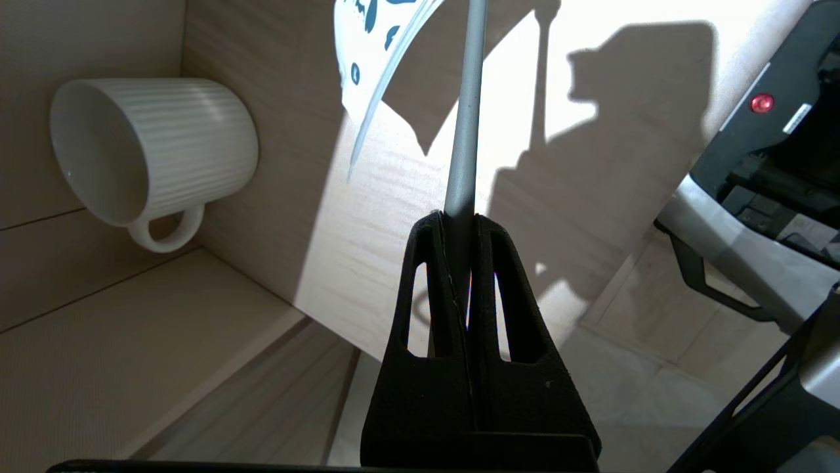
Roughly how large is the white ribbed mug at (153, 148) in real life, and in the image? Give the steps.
Actual size ≈ 12.0 cm
Endpoints: (153, 79), (155, 251)
Size in the image = √((155 - 153)² + (251 - 79)²) = 172 px
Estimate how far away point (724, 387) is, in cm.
98.3
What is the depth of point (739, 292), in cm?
70.7
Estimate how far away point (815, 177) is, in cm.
62.4
